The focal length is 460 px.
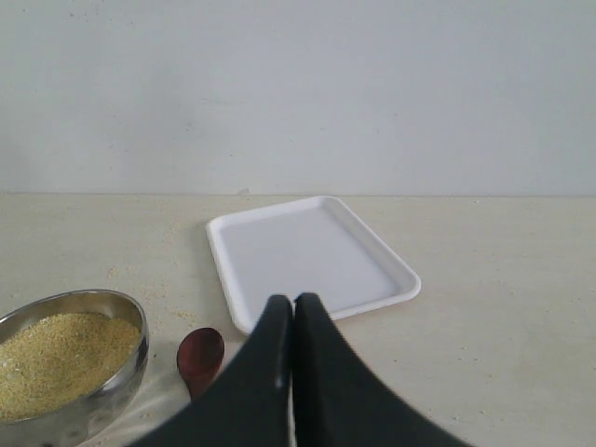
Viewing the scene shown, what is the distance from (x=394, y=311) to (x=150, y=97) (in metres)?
0.454

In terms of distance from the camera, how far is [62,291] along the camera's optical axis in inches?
20.44

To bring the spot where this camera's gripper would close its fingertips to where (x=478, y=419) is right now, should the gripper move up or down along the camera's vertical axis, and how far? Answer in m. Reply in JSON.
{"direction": "down", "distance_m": 0.125}

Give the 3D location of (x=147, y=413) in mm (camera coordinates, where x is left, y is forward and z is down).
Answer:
(116, 362, 163)

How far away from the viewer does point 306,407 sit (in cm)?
8.1

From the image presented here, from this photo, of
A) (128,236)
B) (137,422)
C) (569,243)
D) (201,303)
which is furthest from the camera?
(128,236)

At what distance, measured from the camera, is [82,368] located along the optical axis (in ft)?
1.194

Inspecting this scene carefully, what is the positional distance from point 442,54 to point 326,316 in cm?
55.0

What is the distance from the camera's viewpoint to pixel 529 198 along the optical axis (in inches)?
25.80

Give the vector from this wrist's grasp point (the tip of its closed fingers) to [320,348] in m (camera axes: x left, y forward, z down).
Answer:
(-0.005, -0.032, -0.004)

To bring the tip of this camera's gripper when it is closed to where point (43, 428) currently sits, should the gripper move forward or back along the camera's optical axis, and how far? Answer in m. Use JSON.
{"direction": "forward", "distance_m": 0.170}

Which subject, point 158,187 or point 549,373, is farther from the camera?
point 158,187

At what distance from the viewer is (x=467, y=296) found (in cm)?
46.7

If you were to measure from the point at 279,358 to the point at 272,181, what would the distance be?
24.65 inches

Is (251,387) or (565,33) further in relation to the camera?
(565,33)

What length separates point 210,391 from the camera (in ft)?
0.241

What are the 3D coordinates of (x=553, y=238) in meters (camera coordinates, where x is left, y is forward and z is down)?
(-0.308, 0.554, 0.041)

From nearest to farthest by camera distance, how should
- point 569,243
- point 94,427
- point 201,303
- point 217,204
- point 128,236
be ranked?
point 94,427, point 201,303, point 569,243, point 128,236, point 217,204

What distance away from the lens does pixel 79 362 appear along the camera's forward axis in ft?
1.213

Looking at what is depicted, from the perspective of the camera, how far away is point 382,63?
594 mm

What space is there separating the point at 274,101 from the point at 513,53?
1.010ft

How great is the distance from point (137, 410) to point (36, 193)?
551mm

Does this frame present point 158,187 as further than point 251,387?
Yes

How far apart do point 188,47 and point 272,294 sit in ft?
1.163

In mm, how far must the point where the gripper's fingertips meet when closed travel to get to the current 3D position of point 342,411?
53

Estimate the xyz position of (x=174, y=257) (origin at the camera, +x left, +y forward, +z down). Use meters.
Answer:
(0.150, 0.569, 0.066)

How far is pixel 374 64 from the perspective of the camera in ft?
1.956
